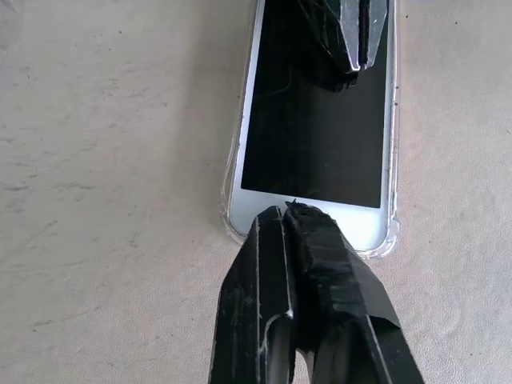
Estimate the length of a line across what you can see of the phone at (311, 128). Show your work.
Real size ≈ 5.9 cm
Edge pixels: (238, 128), (395, 128)
Size in pixels = 395 − 238 = 157 px
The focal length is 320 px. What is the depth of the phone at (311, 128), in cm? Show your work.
Distance from the camera = focal length × real size ÷ size in pixels = 320 × 5.9 ÷ 157 = 12.0 cm
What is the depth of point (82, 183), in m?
0.115
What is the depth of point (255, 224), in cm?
8.0
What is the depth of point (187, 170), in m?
0.116
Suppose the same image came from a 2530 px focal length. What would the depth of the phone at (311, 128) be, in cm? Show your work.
Distance from the camera = focal length × real size ÷ size in pixels = 2530 × 5.9 ÷ 157 = 95.1 cm
